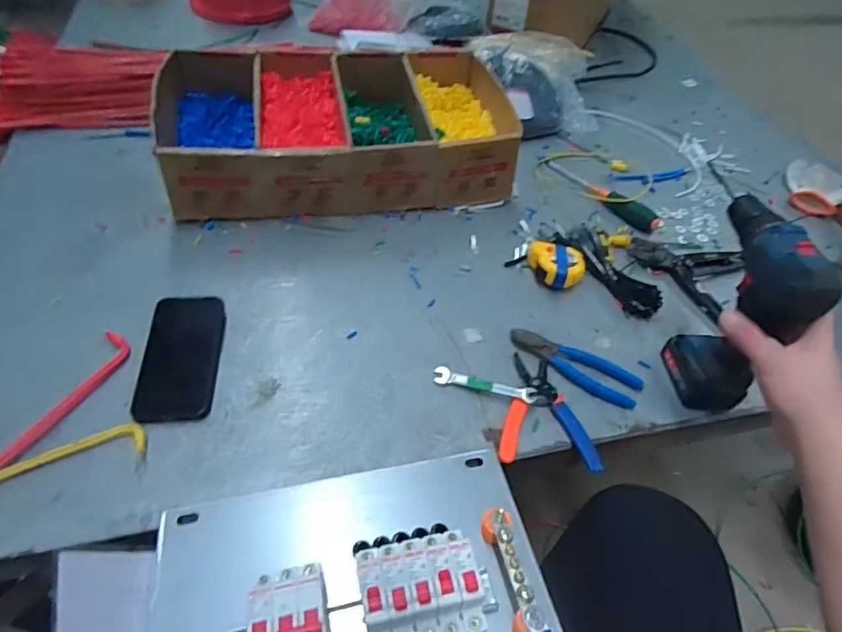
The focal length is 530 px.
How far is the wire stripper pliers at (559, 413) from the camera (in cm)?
59.3
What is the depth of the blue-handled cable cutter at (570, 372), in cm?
64.2
